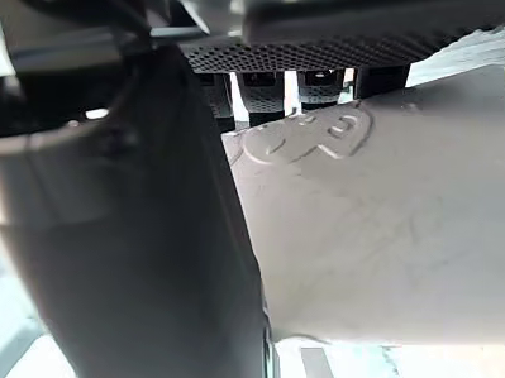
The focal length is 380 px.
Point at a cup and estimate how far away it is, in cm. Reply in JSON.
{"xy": [406, 229], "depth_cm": 8.5}
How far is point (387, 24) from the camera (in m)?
0.062
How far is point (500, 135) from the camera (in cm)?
8.6
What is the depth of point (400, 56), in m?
0.085
